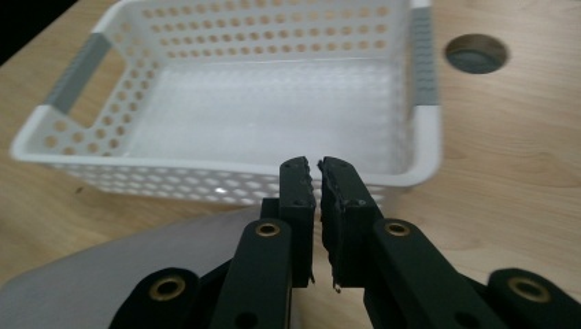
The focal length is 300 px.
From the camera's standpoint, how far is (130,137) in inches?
11.10

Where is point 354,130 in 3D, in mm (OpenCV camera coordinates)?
(52, -27, 239)

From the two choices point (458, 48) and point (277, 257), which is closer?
point (277, 257)

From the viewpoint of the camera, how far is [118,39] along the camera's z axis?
0.268m

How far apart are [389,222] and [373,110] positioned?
18.8 cm

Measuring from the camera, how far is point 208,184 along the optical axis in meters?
0.189

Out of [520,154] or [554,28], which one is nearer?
[520,154]

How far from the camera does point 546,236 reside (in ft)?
0.577

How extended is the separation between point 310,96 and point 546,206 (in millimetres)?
185

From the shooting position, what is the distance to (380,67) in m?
0.266

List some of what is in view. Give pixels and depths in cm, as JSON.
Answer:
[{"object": "white basket", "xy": [225, 103], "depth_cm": 28.3}]

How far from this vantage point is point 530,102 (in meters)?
0.220

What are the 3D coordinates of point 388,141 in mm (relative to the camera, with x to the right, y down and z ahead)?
(76, -17, 228)

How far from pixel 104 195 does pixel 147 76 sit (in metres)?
0.126

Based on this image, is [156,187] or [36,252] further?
[36,252]

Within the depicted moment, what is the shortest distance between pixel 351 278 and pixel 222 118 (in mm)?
223

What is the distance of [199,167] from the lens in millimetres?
165

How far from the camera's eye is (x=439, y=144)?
0.477ft
